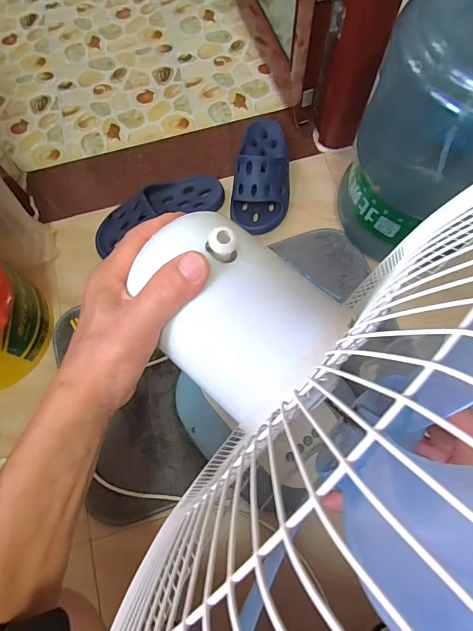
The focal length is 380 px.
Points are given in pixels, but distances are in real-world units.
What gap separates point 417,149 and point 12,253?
728mm

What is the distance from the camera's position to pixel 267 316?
0.25m

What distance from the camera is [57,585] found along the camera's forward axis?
0.836 ft

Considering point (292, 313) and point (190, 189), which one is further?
point (190, 189)

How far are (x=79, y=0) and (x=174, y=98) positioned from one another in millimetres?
443

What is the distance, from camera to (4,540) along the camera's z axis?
8.77 inches

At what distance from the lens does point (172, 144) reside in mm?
840

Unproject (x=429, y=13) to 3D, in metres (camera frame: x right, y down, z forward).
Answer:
(0.221, -0.346, 0.435)

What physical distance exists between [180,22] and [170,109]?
284 millimetres

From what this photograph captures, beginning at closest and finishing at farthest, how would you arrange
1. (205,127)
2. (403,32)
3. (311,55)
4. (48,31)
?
1. (403,32)
2. (311,55)
3. (205,127)
4. (48,31)

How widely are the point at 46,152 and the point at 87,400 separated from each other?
821 millimetres

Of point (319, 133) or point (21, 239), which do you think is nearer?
point (21, 239)

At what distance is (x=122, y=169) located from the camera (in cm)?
81.3

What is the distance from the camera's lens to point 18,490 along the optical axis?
22.8cm

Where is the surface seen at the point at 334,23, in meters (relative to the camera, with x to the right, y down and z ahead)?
(0.162, -0.486, 0.632)

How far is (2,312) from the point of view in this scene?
0.55 meters

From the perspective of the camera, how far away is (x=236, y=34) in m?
0.95

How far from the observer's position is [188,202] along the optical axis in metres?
0.76

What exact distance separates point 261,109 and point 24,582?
92.7 centimetres

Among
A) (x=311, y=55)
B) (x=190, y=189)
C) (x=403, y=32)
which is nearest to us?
(x=403, y=32)

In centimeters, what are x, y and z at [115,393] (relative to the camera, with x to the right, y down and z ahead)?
(-7.8, 5.0, 24.5)

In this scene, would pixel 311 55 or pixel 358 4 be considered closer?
pixel 358 4

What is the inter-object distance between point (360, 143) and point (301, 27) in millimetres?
289
